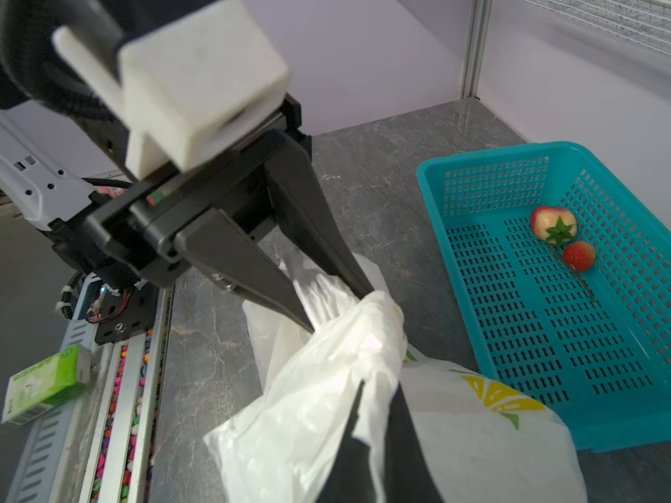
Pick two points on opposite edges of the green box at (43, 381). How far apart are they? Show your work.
Real size ~ 5.7 cm
Opposite edges: (34, 365), (56, 406)
Size in the image = sqrt((56 - 34)**2 + (406 - 365)**2) = 47 px
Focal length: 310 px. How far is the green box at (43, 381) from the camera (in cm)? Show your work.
Distance = focal length * real size / size in the image = 310 * 5.7 / 47 = 37.6 cm
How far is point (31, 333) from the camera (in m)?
0.44
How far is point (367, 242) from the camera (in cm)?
51.5
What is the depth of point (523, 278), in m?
0.45
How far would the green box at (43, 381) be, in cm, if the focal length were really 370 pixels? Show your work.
Distance = focal length * real size / size in the image = 370 * 5.7 / 47 = 44.9 cm
